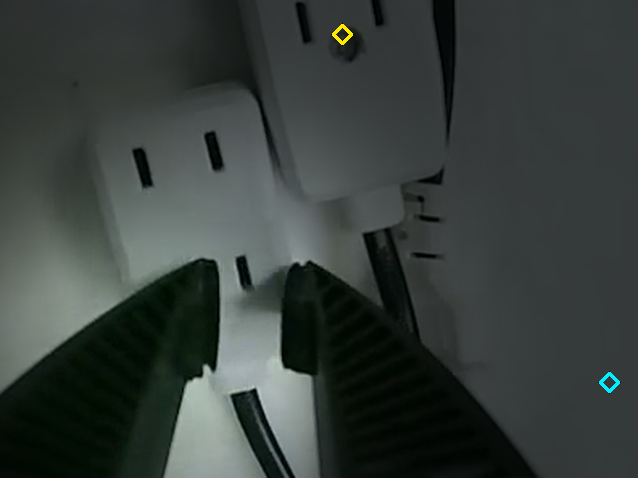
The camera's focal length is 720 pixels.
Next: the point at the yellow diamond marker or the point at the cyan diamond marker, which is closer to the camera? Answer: The point at the yellow diamond marker.
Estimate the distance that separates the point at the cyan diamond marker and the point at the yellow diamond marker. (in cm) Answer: 10.0 cm.
